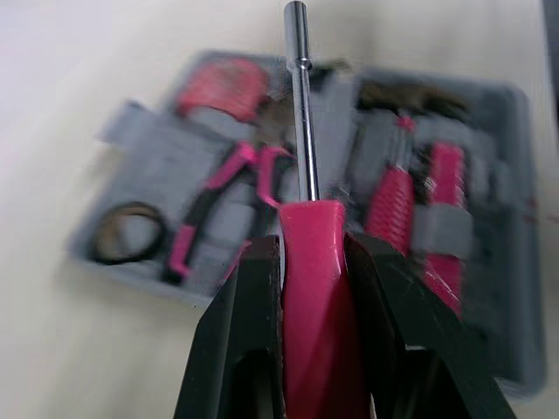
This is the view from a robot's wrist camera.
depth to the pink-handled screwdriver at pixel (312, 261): 8 cm.
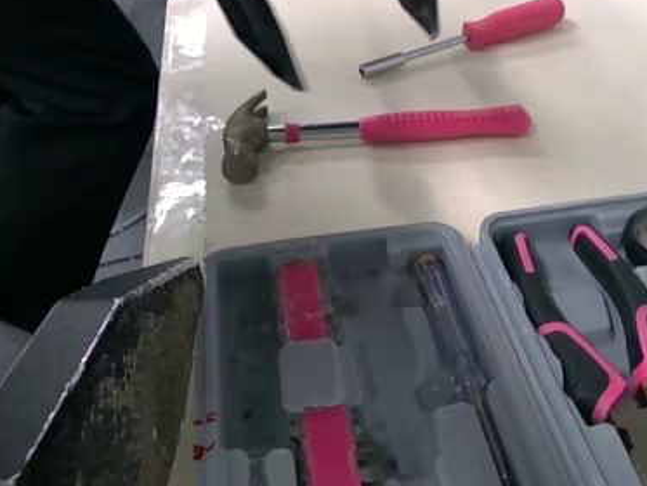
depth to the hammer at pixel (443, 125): 38 cm.
